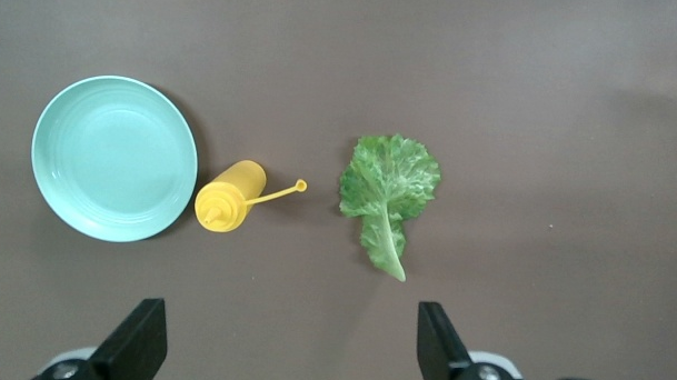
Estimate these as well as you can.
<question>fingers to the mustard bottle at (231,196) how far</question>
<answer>The straight-line distance between the gripper tips and the mustard bottle at (231,196) is 23.8 centimeters.</answer>
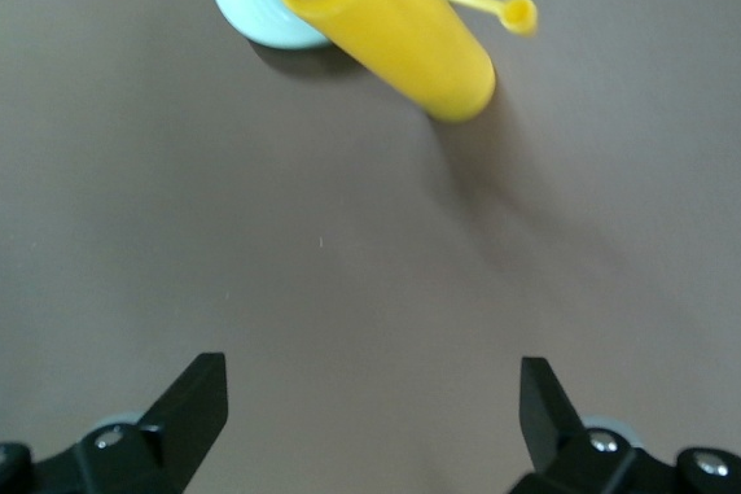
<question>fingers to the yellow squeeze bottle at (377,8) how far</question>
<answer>The straight-line distance between the gripper tips and the yellow squeeze bottle at (377,8) is 12.2 centimeters.</answer>
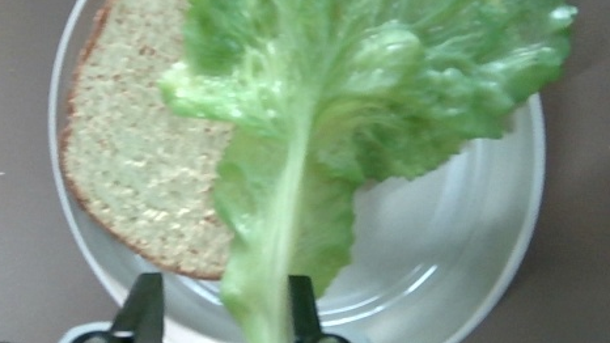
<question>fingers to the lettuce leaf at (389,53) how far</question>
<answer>The straight-line distance between the gripper tips and the lettuce leaf at (389,53) is 9.5 centimeters.</answer>
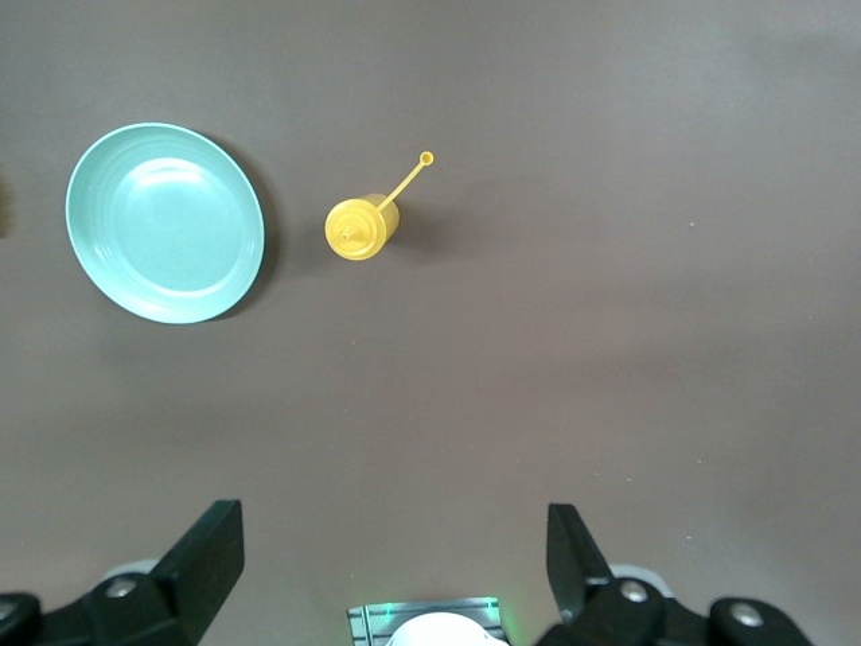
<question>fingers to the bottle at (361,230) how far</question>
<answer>The straight-line distance between the gripper tips and the bottle at (361,230) is 27.2 centimeters.</answer>
